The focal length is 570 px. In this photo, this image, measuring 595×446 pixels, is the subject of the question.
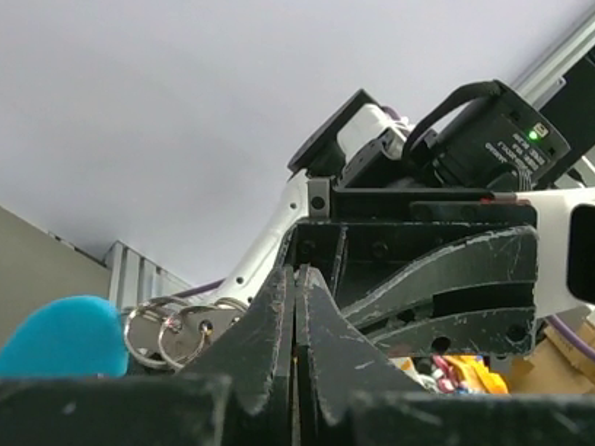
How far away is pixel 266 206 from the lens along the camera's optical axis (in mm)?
859

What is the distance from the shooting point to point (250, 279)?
0.555 meters

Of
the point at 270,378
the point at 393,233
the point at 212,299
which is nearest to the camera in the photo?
the point at 270,378

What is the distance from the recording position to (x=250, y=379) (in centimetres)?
7.8

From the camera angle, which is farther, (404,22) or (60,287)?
(404,22)

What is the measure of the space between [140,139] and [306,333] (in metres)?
0.699

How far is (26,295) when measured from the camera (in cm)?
60.6

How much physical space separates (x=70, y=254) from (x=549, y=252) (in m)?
0.623

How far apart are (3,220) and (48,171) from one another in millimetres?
101

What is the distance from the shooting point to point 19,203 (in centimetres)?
75.4

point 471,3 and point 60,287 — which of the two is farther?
point 471,3

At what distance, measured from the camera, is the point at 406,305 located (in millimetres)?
207

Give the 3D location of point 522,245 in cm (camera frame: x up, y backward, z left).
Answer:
(-0.9, -22.1, -8.7)

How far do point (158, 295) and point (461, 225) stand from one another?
0.637 m

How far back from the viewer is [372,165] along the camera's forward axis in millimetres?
364

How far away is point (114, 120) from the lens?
2.394ft

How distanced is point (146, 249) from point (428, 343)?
2.253 ft

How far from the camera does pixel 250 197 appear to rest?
844 mm

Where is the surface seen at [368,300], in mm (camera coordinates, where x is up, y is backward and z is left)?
(-27, -197, -24)

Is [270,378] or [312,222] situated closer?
[270,378]

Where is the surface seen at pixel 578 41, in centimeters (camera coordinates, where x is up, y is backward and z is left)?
(26.6, -82.5, -41.1)

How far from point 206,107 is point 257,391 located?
0.712 meters

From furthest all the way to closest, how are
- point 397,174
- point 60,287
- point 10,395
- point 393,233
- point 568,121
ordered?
1. point 568,121
2. point 60,287
3. point 397,174
4. point 393,233
5. point 10,395
